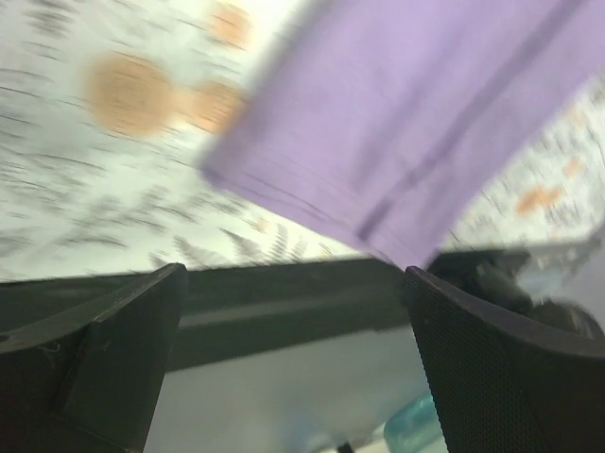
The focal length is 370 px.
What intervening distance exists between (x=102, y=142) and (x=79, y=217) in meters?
0.047

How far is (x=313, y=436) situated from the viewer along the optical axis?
59.9cm

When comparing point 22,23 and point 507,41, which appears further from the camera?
point 507,41

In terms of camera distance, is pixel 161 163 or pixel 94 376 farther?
pixel 161 163

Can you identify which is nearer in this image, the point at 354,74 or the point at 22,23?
the point at 22,23

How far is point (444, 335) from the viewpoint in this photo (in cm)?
10.9

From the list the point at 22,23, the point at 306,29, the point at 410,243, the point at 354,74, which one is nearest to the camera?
the point at 22,23

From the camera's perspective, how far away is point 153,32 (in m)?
0.160

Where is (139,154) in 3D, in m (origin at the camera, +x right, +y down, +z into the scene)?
(-0.081, -0.039, 0.191)

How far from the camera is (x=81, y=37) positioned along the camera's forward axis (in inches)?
5.93

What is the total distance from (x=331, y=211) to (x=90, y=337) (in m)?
0.212

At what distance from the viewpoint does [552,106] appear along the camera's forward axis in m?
0.309

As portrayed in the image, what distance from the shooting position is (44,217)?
0.627ft

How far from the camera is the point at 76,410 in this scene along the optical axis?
0.256 ft

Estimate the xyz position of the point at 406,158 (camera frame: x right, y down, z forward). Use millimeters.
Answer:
(84, -54, 276)

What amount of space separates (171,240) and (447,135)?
21.4 centimetres

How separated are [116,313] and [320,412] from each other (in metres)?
0.519

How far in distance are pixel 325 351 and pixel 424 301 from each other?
1.039 ft

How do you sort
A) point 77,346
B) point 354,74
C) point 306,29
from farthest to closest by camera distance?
point 354,74 > point 306,29 > point 77,346

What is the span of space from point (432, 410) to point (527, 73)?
0.643 m

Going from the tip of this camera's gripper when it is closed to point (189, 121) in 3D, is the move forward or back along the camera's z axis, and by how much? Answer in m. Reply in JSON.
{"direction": "forward", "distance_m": 0.042}

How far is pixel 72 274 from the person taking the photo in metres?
0.219

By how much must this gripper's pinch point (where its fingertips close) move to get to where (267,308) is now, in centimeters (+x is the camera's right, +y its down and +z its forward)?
(-2.2, 5.0, 17.2)

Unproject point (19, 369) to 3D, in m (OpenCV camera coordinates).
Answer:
(-0.047, 0.024, 0.062)

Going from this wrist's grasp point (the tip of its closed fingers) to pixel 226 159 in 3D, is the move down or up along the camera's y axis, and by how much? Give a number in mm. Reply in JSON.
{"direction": "up", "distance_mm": 58}

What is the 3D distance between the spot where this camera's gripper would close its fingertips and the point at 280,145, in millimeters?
101

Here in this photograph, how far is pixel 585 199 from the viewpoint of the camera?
18.00 inches
